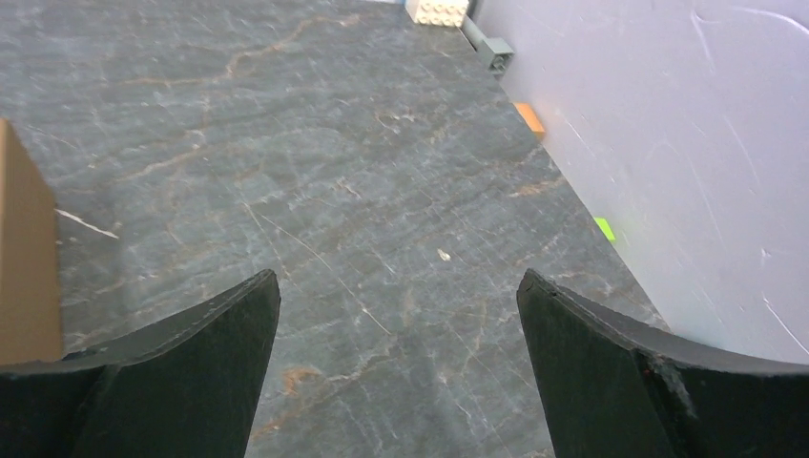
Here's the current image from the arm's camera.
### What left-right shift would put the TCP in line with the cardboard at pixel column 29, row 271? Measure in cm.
16.4cm to the left

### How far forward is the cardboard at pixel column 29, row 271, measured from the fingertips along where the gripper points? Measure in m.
0.019m

